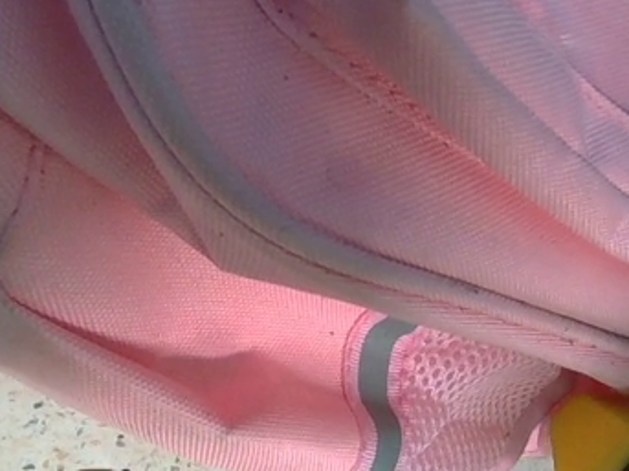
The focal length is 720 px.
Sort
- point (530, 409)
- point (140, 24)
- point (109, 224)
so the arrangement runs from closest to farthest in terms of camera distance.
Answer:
point (140, 24) → point (109, 224) → point (530, 409)

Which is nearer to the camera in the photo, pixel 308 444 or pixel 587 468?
pixel 308 444

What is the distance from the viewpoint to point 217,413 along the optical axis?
0.414 feet

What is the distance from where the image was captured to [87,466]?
0.617 ft

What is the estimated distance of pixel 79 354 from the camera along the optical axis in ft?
0.381

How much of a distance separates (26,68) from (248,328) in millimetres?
58

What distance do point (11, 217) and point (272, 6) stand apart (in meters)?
0.051

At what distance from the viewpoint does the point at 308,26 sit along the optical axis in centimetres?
10.2

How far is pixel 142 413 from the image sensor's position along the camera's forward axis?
0.121 meters

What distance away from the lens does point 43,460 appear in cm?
18.0

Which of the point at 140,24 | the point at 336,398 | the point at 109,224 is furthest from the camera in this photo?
the point at 336,398

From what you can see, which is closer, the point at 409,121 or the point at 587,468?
the point at 409,121

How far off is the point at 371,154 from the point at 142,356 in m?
0.052

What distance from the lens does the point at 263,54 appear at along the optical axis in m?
0.101

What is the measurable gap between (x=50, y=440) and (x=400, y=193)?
0.120 meters

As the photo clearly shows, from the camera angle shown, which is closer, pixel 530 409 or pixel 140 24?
pixel 140 24

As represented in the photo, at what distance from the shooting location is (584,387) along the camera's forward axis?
176 millimetres

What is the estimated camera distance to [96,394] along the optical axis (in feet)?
0.389

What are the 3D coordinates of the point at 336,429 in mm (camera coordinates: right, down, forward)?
(4, 38, 139)

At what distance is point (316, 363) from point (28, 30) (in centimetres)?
7.7

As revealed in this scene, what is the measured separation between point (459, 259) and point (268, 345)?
40 mm

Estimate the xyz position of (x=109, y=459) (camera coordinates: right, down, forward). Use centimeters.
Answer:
(-5.5, 6.0, 19.2)

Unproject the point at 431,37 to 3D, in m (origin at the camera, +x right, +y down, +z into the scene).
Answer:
(0.016, -0.027, 0.096)
